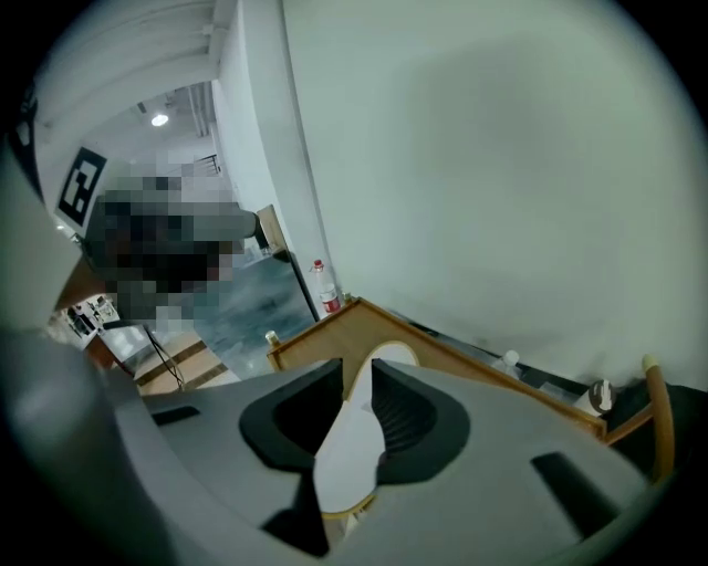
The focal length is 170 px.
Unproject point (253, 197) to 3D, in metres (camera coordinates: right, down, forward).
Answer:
(-0.706, -0.539, 0.954)

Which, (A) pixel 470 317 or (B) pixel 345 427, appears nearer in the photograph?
(B) pixel 345 427

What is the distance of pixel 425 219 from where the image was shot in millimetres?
396

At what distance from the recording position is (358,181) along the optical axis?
1.597ft

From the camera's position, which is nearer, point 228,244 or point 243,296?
point 228,244

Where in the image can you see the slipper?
[344, 463]

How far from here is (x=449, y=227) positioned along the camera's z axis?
14.13 inches

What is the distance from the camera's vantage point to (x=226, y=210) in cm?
10.2

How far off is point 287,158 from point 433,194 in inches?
22.99

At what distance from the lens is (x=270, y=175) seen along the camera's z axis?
21.69 inches

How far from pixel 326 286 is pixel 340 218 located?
344mm

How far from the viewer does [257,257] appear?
0.680m

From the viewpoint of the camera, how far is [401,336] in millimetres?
364

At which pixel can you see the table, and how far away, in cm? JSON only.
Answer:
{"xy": [443, 349], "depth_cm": 30.6}

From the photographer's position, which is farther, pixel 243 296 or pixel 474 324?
pixel 243 296

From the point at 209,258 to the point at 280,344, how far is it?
0.319 metres

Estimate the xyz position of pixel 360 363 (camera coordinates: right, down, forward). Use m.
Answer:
(0.004, 0.180, 0.321)

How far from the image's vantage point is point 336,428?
0.689 feet

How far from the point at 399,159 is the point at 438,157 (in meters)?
0.102
